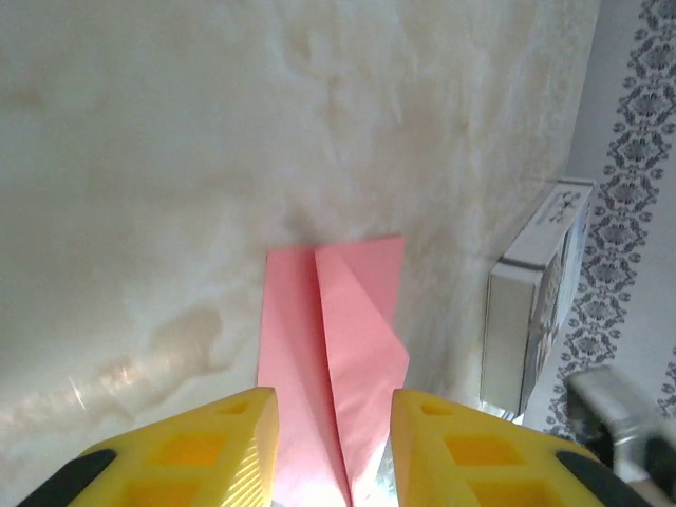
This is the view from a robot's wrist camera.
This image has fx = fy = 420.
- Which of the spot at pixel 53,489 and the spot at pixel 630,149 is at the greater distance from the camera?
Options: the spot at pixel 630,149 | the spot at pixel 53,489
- the spot at pixel 630,149
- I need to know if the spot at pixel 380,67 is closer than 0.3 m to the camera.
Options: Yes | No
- Yes
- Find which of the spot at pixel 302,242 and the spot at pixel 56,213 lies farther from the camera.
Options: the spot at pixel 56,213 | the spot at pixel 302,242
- the spot at pixel 302,242
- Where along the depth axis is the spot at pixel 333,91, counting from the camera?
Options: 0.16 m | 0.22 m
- 0.16 m
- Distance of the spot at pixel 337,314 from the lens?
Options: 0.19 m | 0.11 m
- 0.19 m
